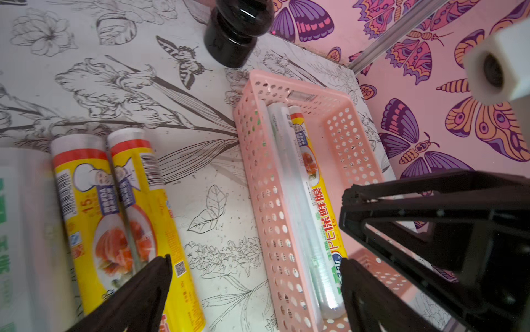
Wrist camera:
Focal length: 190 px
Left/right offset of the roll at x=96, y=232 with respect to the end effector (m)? The left-right offset of the roll at x=96, y=232 with respect to the end effector is 0.135 m left.
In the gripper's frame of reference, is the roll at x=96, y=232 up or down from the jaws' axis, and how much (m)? The TCP, moving up or down in gripper coordinates to center on the roll at x=96, y=232, needs to go 0.032 m down.
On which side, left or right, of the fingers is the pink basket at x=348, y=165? To line up with the pink basket, the gripper must shift right.
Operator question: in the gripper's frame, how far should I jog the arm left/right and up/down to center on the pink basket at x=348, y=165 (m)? The sideways and vertical offset from the gripper's axis to the pink basket at x=348, y=165 is 0.191 m right and 0.089 m down.
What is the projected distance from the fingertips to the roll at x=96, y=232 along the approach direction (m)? The remaining forward travel before the fingers are even with the roll at x=96, y=232 is 0.053 m.
